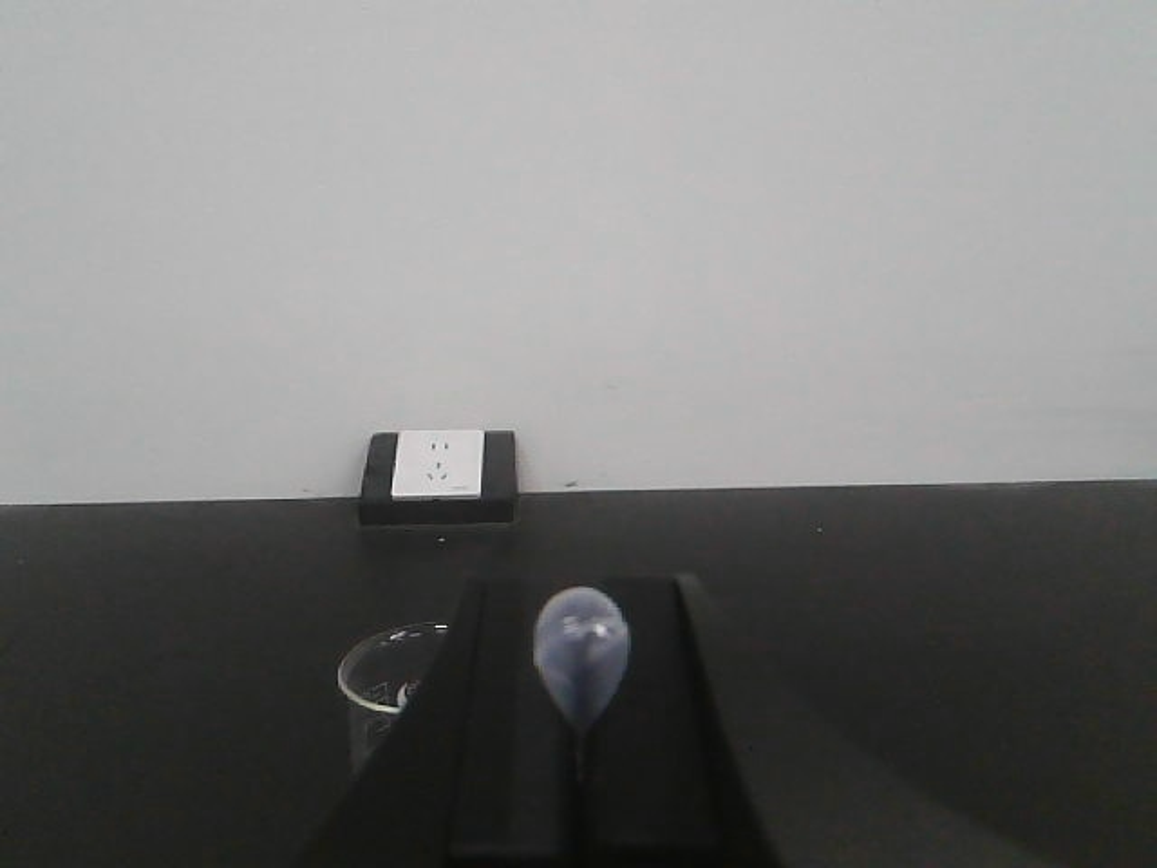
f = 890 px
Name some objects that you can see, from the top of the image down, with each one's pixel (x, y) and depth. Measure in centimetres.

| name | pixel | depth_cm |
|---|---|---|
| black power socket box | [498, 501] | 85.6 |
| clear glass cup | [378, 677] | 41.5 |

